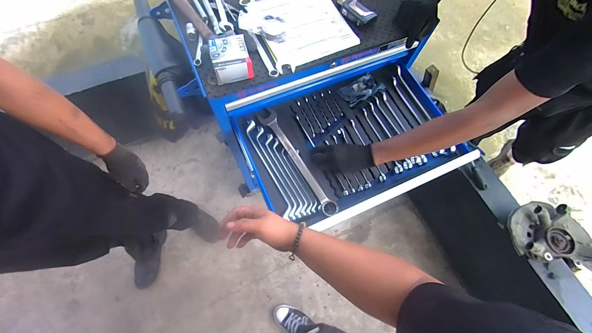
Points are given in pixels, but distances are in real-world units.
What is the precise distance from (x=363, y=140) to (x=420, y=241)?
952 mm

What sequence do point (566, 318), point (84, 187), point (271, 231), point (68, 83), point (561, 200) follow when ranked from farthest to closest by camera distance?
point (561, 200), point (68, 83), point (566, 318), point (84, 187), point (271, 231)

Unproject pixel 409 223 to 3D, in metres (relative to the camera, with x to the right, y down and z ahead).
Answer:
(0.629, 0.316, 1.402)

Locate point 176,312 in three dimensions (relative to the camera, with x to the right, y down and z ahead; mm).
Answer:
(-570, 693, 1203)

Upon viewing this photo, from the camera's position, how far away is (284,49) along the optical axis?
643 mm

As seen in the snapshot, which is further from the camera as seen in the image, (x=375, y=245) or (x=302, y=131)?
(x=375, y=245)

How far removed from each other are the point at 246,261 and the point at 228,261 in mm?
103

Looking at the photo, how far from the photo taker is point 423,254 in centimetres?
139.3

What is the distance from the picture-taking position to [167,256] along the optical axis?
52.19 inches

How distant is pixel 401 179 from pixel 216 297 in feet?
3.389

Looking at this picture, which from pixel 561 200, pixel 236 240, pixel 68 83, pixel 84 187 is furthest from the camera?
pixel 561 200

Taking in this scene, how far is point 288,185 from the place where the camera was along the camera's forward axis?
0.684m

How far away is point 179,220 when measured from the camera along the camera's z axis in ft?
4.004

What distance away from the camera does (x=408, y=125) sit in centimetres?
76.8

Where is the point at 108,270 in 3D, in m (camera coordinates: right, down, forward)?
(-0.956, 0.531, 1.289)

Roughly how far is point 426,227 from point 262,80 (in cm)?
129.5

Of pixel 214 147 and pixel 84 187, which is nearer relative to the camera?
pixel 84 187

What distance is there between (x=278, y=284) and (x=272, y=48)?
1.102 m

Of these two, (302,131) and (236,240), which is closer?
(236,240)

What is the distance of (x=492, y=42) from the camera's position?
2.167 m

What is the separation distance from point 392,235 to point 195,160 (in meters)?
1.256

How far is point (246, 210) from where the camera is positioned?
471 millimetres

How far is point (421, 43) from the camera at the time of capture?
30.40 inches
